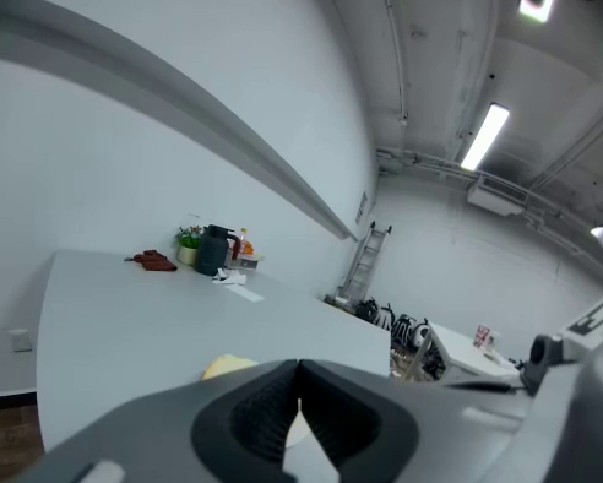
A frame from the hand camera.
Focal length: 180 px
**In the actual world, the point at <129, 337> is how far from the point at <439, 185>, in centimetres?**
Estimated: 439.4cm.

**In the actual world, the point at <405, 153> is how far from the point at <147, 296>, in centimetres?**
Estimated: 359.9cm.

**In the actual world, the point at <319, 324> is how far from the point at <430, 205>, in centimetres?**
Estimated: 365.1cm.

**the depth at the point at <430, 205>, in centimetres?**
Roughly 317.4cm.

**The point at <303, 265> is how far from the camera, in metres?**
It's about 2.041m away.

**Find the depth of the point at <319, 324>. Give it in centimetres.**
Roughly 60.5cm from the viewpoint.

